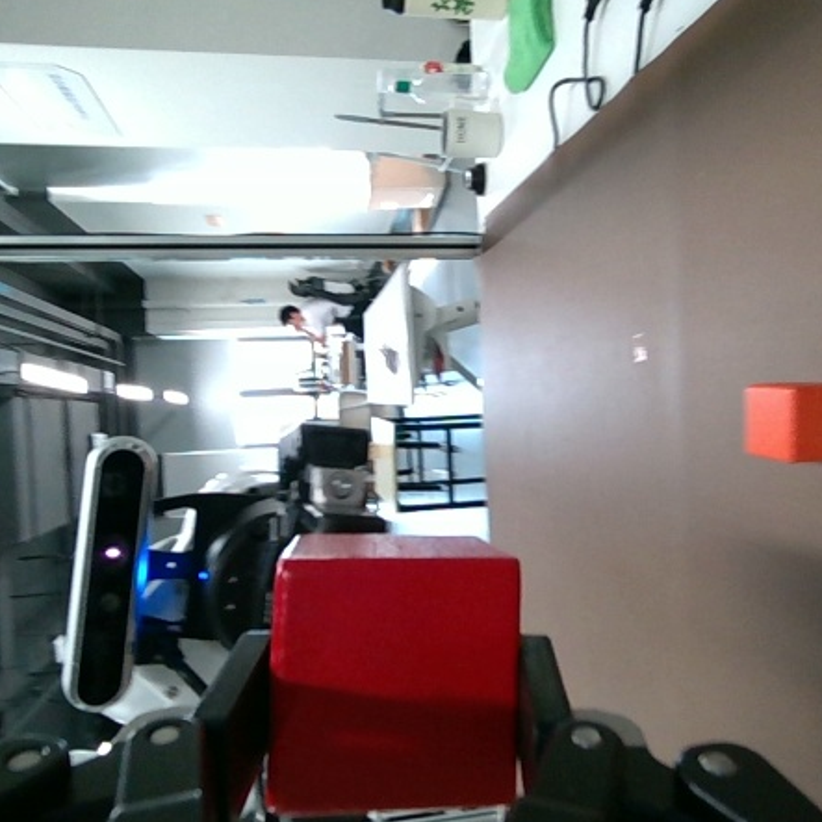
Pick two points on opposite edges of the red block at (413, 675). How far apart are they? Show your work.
Actual size ~ 4.7 cm
Opposite edges: (272, 672), (517, 678)
Apparent size = sqrt((517 - 272)**2 + (678 - 672)**2) = 245 px
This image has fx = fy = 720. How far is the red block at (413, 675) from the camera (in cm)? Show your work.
Distance = focal length * actual size / apparent size = 720 * 4.7 / 245 = 13.8 cm
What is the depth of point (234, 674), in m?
0.137
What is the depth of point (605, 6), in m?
0.818
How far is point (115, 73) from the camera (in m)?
2.684
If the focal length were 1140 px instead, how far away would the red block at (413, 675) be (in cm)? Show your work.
Distance = focal length * actual size / apparent size = 1140 * 4.7 / 245 = 21.9 cm
